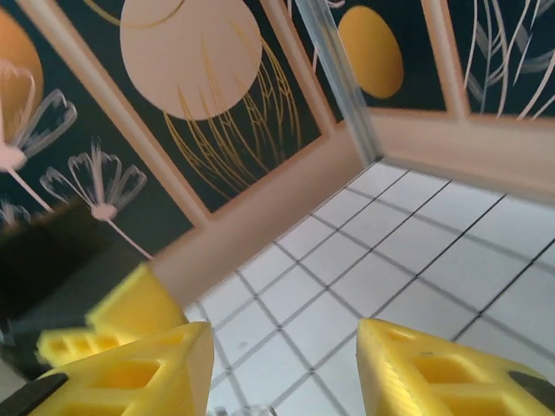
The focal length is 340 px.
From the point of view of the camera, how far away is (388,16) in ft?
1.826

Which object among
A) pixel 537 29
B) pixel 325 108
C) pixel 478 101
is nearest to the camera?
pixel 537 29

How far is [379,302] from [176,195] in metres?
0.429

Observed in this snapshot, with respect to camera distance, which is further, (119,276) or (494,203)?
(494,203)

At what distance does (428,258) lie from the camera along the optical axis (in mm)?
509

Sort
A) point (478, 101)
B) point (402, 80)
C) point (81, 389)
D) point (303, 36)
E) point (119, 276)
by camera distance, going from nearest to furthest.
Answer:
point (81, 389) → point (119, 276) → point (478, 101) → point (402, 80) → point (303, 36)

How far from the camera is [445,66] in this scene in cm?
52.9

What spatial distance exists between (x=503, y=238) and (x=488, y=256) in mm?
36

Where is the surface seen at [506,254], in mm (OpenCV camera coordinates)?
(306, 57, 452)

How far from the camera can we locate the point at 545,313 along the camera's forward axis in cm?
37.6

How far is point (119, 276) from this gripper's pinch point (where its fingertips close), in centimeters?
9.6

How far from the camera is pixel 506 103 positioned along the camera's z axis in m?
0.485

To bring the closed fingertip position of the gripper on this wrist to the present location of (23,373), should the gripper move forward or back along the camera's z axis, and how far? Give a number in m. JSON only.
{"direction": "forward", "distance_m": 0.069}

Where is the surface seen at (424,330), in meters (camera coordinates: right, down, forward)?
(0.185, 0.149, 0.427)

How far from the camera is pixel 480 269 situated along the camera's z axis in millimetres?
454

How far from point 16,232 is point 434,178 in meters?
0.643

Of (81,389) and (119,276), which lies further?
(119,276)

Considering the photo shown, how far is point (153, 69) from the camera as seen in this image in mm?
600

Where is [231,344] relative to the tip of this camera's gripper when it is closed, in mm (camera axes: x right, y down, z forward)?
(-79, 186, 473)

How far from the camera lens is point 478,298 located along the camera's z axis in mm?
426

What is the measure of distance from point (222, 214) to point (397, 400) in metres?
0.686

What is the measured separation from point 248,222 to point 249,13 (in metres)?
0.416

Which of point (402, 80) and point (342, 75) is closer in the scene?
point (402, 80)

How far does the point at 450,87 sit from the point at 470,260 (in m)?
0.278

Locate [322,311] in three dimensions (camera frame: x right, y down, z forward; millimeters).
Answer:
(69, 155, 530)

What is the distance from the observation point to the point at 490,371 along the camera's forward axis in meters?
0.063

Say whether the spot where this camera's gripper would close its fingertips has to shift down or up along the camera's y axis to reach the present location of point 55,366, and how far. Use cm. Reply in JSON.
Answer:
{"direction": "down", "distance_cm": 3.5}
